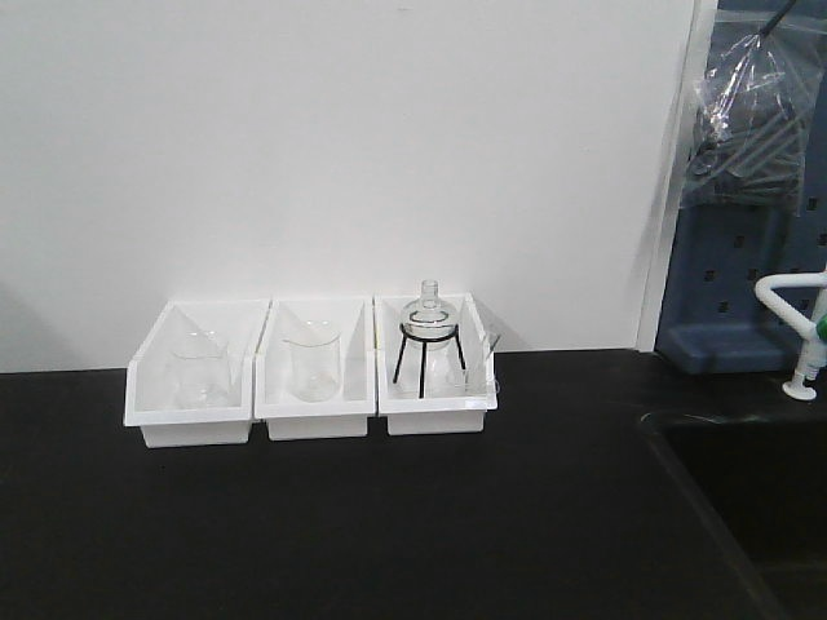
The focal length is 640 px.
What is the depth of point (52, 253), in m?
0.938
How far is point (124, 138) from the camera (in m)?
0.885
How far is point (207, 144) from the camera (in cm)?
89.7
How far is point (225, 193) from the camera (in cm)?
92.0
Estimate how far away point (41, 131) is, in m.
0.863
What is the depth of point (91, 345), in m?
1.008
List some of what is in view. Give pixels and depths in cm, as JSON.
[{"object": "black wire tripod stand", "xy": [424, 341], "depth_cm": 86.6}, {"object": "plastic bag of black pegs", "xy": [759, 80], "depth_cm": 86.3}, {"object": "blue-grey pegboard drying rack", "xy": [713, 320], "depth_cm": 104.9}, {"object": "white lab faucet green knobs", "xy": [794, 319], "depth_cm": 77.3}, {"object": "small glass beaker right bin", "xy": [480, 362], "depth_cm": 84.1}, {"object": "round glass flask", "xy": [427, 323], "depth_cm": 87.3}]
